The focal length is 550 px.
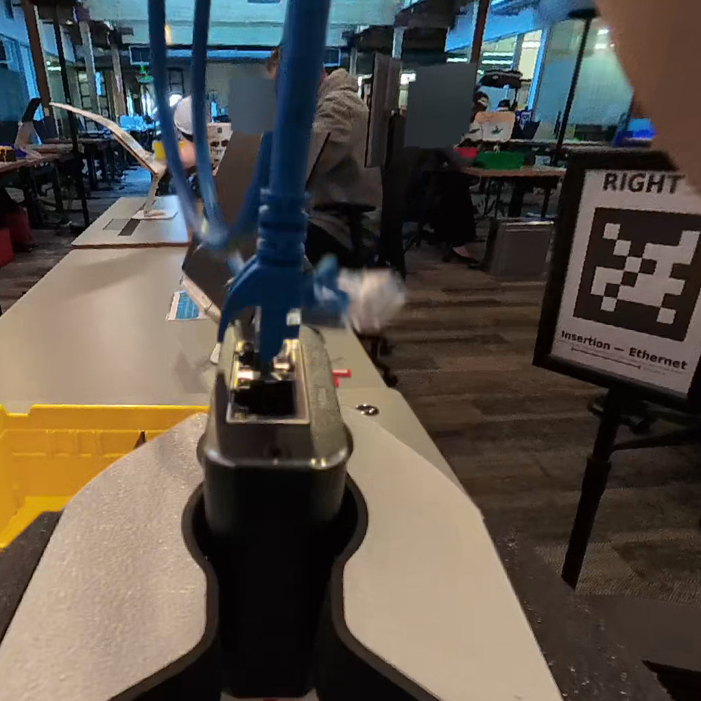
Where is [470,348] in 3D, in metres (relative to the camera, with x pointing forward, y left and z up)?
(3.089, -0.604, -0.042)

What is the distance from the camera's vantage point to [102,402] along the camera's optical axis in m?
0.809

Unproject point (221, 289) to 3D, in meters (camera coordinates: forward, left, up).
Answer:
(0.930, 0.221, 0.089)

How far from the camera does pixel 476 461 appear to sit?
2007 mm

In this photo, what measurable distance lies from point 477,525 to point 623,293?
0.822 m

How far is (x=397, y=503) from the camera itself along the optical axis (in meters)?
0.095

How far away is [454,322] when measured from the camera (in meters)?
3.537

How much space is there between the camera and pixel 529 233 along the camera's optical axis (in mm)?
4494

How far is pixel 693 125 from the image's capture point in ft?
0.930

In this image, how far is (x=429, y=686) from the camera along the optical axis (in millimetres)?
62

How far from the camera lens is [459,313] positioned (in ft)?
12.068

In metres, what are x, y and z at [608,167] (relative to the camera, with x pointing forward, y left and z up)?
(0.820, -0.320, 0.217)

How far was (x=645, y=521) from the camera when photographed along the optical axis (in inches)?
68.99
